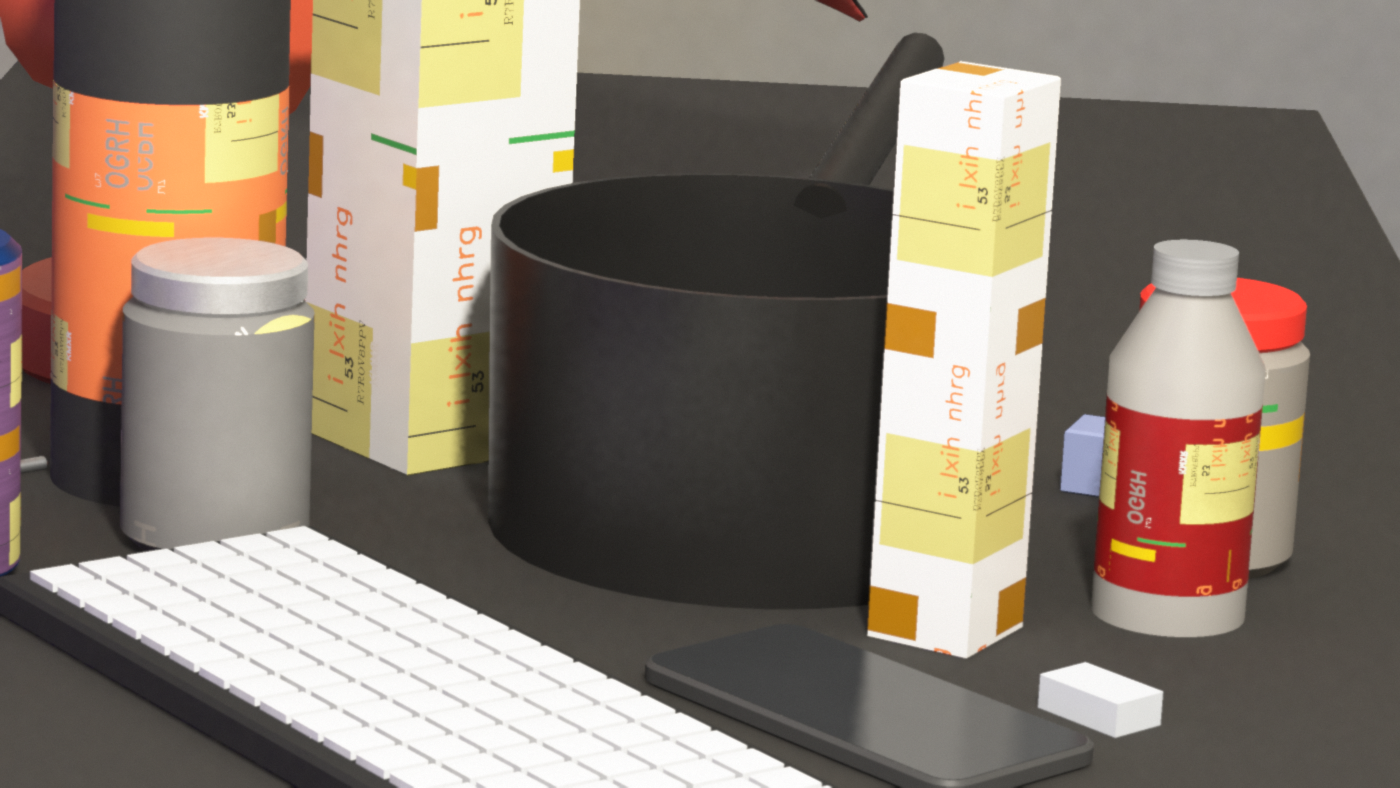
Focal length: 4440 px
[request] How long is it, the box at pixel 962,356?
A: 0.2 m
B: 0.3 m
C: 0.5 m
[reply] A
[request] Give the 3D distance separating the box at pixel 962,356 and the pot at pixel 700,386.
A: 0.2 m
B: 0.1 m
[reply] B
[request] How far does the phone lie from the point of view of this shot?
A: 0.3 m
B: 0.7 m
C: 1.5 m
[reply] C
